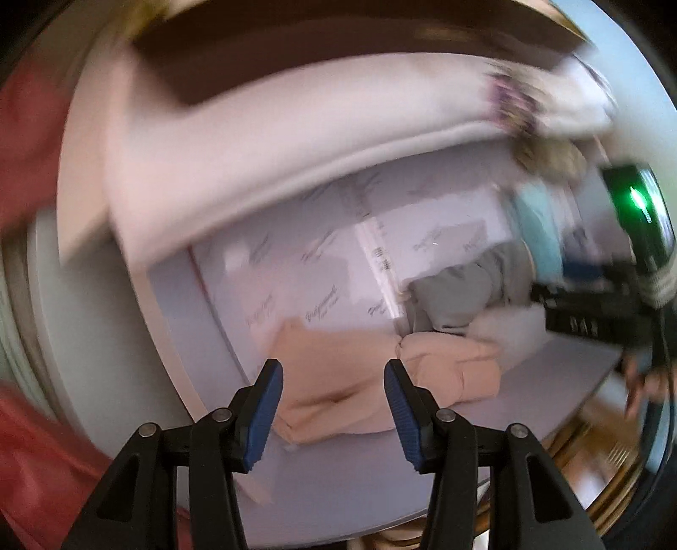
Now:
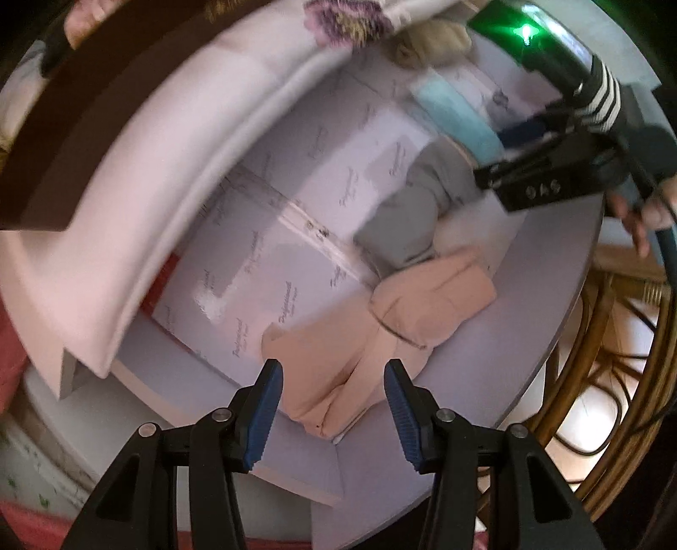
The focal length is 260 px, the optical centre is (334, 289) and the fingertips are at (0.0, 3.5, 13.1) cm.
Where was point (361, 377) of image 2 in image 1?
[354, 406]
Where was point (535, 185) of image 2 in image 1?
[577, 318]
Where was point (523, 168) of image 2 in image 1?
[576, 302]
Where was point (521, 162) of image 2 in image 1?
[576, 295]
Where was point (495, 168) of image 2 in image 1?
[553, 289]
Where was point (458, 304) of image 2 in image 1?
[466, 384]
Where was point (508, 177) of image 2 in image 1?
[561, 302]
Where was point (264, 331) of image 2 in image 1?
[287, 318]
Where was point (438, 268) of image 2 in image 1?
[466, 346]
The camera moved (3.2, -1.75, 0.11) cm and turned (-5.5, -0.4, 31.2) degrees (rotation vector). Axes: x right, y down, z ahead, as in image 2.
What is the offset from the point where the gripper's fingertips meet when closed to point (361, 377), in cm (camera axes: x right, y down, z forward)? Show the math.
In image 1: (354, 406)
Lens distortion: too large to triangulate
Estimated depth: about 19.5 cm
Right of the camera: about 2.1 cm
Down from the camera: about 6.9 cm
Offset = (right, down, depth) - fingertips = (2.1, 6.9, 19.5) - (0.0, 3.5, 13.1) = (2.1, 3.4, 6.4) cm
Between the fingers? no
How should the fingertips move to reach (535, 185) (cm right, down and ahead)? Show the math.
In image 1: (577, 318)
Lens distortion: too large to triangulate
Estimated depth: about 11.3 cm
Right of the camera: about 12.1 cm
Down from the camera: about -6.3 cm
Offset = (right, down, depth) - fingertips = (12.1, -6.3, 11.3) - (0.0, 3.5, 13.1) = (12.1, -9.8, -1.8) cm
Between the fingers? no
